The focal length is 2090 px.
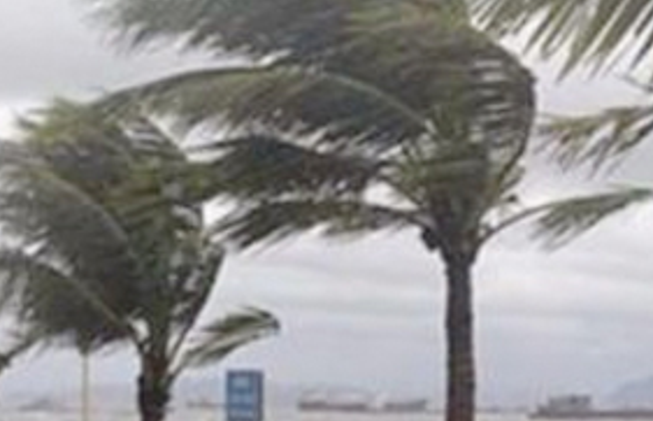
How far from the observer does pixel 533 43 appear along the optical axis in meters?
8.53

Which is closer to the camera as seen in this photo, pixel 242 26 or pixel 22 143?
pixel 242 26

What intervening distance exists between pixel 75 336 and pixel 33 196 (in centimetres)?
207

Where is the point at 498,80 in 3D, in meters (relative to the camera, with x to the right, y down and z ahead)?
(1.30, -0.98, 15.87)

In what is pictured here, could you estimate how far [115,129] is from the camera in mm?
26900

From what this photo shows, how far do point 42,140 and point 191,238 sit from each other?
7.57 ft

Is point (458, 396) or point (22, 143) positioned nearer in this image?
point (458, 396)

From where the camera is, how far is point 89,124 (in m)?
24.7

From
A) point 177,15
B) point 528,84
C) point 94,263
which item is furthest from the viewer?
point 94,263

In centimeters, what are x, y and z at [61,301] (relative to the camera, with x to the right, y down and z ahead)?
(-347, 119, 2731)

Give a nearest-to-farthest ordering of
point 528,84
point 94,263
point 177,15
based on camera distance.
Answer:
point 528,84 < point 177,15 < point 94,263

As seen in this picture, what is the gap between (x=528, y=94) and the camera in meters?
15.9

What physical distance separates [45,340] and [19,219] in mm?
2082

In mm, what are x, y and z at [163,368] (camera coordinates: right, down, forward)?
(-2145, 2085, 27564)

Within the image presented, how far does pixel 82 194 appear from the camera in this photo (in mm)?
26749

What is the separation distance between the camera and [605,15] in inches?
331

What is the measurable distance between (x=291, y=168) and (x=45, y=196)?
8.86 metres

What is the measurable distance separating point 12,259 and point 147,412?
2.81 m

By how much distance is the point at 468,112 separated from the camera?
1670 centimetres

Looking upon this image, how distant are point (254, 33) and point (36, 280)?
9.92 metres

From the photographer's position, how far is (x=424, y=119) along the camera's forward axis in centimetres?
1814

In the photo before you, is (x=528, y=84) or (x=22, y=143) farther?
(x=22, y=143)

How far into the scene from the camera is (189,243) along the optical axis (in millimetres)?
26671
